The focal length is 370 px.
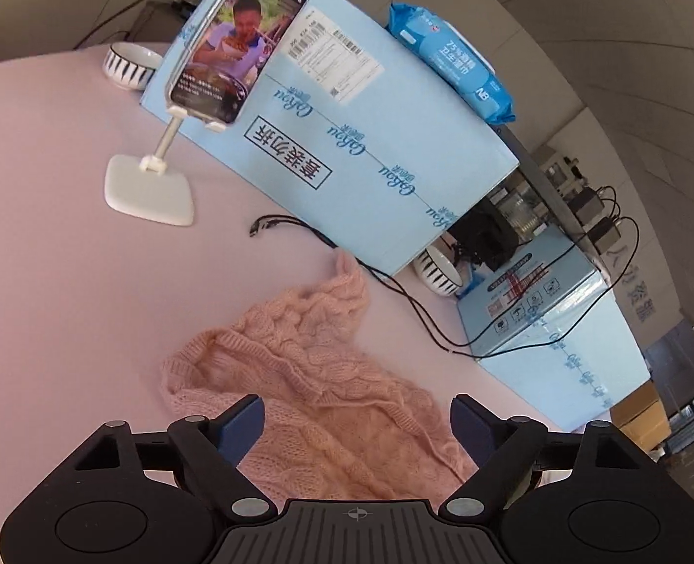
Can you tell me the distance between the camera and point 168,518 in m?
0.050

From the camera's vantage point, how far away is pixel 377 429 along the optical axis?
31.7cm

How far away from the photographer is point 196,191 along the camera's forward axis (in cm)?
38.2

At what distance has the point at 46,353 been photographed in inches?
6.40

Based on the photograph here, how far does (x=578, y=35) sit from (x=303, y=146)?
335.0cm

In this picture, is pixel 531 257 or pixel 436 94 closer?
pixel 436 94

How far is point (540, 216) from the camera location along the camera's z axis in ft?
10.679

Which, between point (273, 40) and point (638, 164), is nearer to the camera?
point (273, 40)

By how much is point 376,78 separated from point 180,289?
0.329m

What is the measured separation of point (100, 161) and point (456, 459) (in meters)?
0.487

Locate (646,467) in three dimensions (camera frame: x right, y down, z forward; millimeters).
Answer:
(73, 43, 57)

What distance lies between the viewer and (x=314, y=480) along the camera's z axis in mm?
225

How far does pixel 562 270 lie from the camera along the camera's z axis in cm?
55.1

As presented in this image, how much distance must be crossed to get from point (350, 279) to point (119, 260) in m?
0.267

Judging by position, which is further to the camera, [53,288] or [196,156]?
[196,156]

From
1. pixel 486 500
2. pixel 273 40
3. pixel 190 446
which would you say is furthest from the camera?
pixel 273 40

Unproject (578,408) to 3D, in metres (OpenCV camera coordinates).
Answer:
(0.546, 0.289, 0.697)

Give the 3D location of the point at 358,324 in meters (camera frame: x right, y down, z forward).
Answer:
(0.014, 0.050, 0.427)

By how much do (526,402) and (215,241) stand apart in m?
0.680

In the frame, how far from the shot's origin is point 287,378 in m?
0.283

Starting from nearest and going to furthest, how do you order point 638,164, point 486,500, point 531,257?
point 486,500, point 531,257, point 638,164

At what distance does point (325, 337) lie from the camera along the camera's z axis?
1.149 feet

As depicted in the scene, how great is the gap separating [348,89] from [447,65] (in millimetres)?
123
